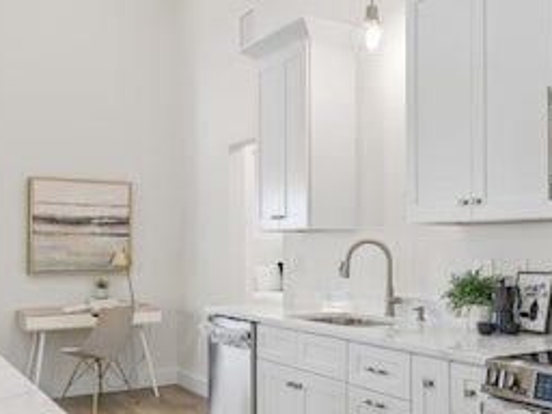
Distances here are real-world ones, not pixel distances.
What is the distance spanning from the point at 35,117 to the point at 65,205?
795mm

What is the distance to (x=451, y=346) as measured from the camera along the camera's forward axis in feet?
8.98

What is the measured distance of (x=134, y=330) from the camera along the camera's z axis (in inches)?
281

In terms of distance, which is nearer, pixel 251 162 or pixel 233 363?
pixel 233 363

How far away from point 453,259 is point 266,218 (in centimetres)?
156

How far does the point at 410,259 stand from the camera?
13.1ft

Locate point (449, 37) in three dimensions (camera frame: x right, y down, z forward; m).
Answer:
(0.76, -0.75, 3.17)

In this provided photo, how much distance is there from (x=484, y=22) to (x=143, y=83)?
16.0 feet

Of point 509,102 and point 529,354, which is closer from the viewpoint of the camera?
point 529,354

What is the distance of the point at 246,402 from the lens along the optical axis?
13.9 feet

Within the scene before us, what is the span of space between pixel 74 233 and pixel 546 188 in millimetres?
5171

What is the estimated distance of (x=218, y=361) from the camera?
4591mm

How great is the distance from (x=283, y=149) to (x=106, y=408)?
2.99 meters

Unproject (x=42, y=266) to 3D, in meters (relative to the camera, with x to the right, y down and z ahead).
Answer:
(-1.97, 0.53, 6.85)

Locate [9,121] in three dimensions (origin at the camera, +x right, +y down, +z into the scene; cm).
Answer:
(-218, -71, 678)

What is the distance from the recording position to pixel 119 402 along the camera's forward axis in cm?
660

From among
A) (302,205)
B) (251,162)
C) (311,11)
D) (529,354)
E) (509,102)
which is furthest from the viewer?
(251,162)

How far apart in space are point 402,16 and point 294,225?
1.38m

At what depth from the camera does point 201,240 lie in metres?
6.93

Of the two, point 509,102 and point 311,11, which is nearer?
point 509,102

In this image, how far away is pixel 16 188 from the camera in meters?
6.79

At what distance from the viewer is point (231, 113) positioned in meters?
6.34

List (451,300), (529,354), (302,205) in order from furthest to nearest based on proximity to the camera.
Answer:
(302,205) > (451,300) > (529,354)
